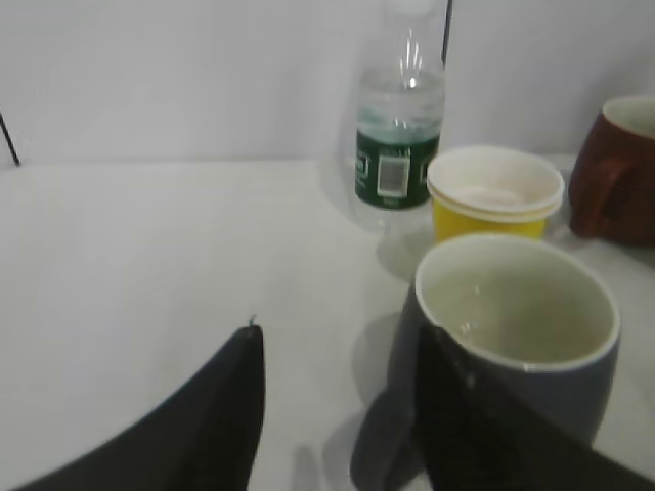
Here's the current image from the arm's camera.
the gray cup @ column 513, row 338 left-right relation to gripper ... right
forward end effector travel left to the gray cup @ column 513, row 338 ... 8.7 centimetres
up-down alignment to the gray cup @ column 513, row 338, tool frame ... 4.6 centimetres down
